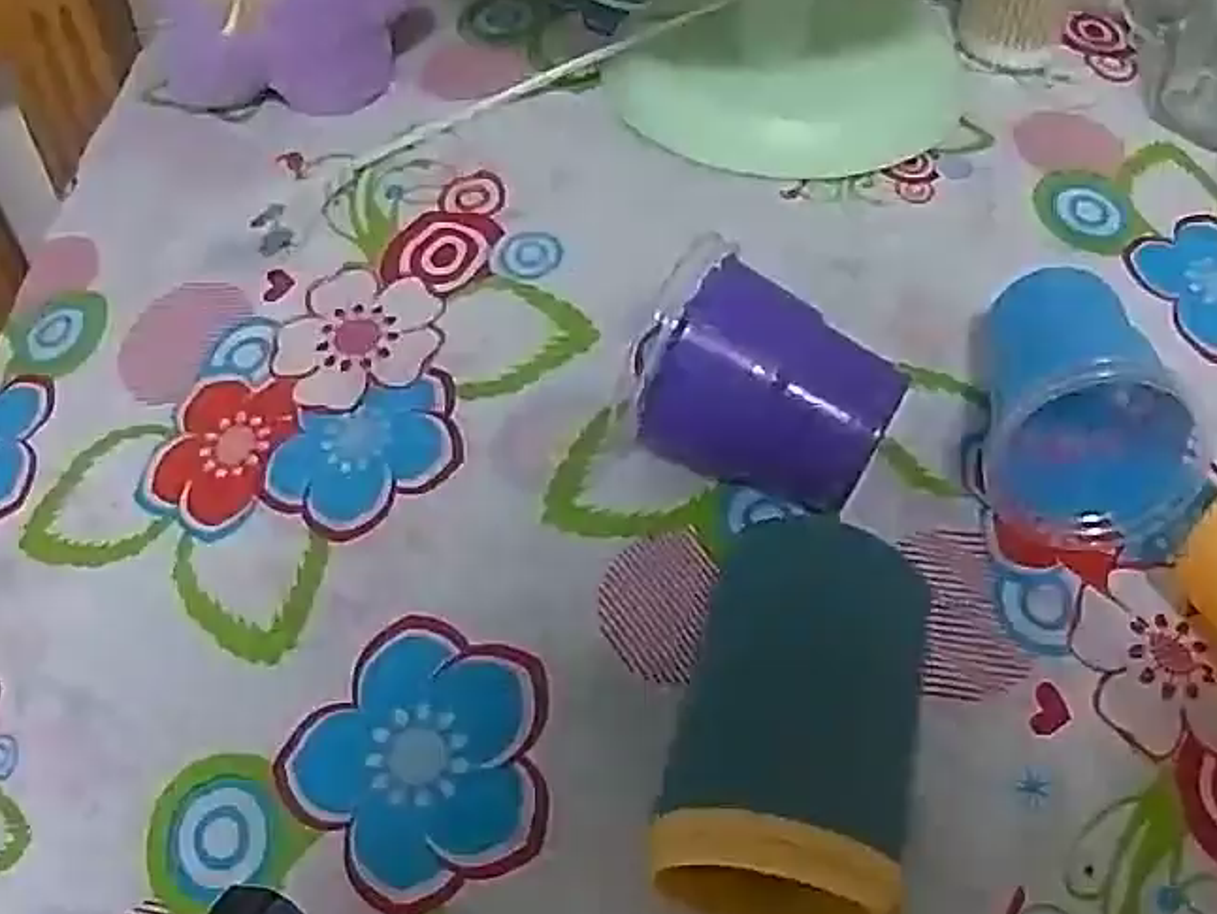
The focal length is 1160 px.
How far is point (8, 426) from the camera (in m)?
0.397
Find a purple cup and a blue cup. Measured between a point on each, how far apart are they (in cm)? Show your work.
Purple cup: at (754, 392), depth ≈ 35.4 cm
Blue cup: at (1089, 453), depth ≈ 38.7 cm
Offset across the image ≈ 11.6 cm
Depth offset = 38.7 - 35.4 = 3.3 cm
Straight-line distance = √(offset across the image² + depth offset²) = √(11.6² + 3.3²) = 12.1 cm
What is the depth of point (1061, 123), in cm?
53.1
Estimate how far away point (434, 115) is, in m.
0.508
